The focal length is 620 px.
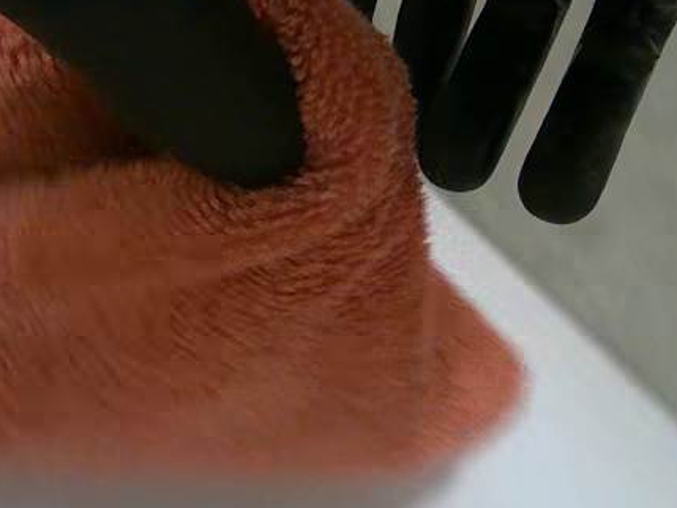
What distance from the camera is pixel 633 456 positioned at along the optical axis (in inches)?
16.80

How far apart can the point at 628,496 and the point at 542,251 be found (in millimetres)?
229

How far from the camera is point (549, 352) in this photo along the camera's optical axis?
0.476m

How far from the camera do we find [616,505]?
36.4 centimetres

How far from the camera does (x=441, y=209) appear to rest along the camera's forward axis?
0.587 meters

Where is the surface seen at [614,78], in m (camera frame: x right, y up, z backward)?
(0.052, 0.033, -0.112)

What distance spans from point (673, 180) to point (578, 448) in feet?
0.801

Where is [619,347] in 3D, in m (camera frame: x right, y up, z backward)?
(0.241, -0.080, -0.530)

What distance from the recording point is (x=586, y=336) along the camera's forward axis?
54.2 cm

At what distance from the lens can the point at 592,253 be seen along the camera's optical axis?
533mm

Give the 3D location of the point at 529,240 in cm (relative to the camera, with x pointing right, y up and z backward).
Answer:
(17.4, 1.3, -56.1)

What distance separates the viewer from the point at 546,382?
1.412 feet

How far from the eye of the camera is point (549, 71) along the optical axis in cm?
53.5

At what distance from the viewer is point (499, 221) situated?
575mm

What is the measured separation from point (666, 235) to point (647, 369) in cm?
11.5
